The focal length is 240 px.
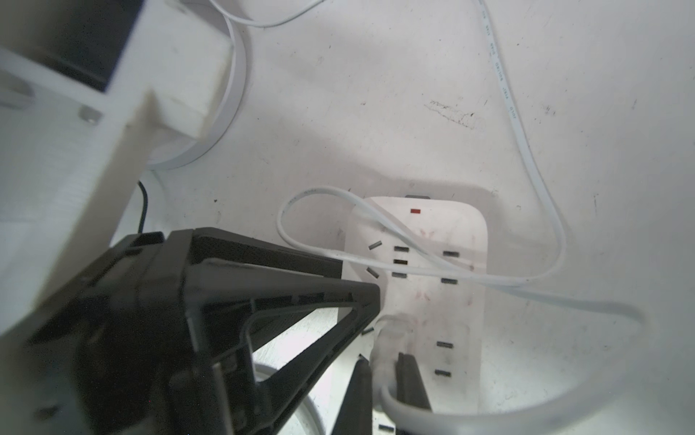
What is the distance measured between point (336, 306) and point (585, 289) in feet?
0.480

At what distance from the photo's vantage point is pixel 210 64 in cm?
7.6

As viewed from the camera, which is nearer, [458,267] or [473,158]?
[458,267]

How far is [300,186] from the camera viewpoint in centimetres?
17.4

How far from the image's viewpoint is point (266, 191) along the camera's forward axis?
178 millimetres

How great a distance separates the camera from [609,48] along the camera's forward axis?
0.152 m

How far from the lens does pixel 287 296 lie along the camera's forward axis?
0.289 feet

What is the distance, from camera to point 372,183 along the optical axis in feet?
0.545

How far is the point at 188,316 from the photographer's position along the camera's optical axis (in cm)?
6.8

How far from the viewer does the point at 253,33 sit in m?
0.193

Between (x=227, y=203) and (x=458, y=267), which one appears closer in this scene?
(x=458, y=267)

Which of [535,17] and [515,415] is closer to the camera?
[515,415]

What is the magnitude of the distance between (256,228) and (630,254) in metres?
0.233

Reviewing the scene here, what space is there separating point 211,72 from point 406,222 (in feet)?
0.331

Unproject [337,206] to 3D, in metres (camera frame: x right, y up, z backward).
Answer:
(-0.012, 0.010, -0.168)

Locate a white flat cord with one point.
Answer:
(520, 135)

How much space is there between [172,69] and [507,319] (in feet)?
0.624

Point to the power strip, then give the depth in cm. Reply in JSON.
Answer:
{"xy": [450, 233], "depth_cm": 12.5}

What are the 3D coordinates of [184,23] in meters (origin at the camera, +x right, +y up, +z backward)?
(-0.052, 0.057, -0.074)

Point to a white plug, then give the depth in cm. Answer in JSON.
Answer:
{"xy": [391, 331], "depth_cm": 11.4}
